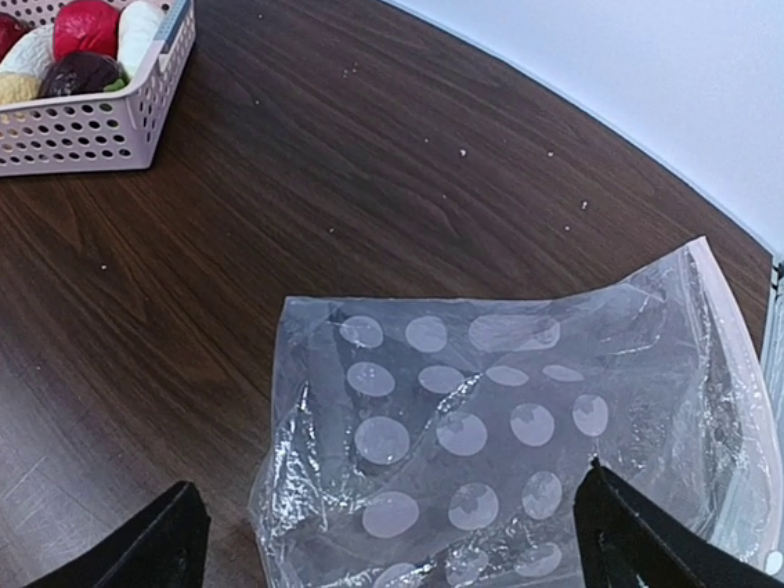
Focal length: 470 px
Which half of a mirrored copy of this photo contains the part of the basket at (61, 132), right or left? right
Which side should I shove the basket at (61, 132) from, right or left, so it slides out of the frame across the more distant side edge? left
